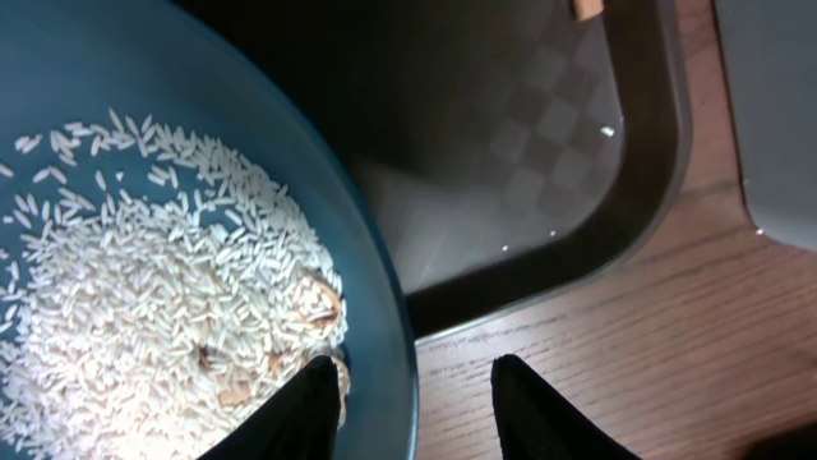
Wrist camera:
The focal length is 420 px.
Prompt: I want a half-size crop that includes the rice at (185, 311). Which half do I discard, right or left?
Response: right

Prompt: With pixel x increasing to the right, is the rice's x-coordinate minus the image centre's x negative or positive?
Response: negative

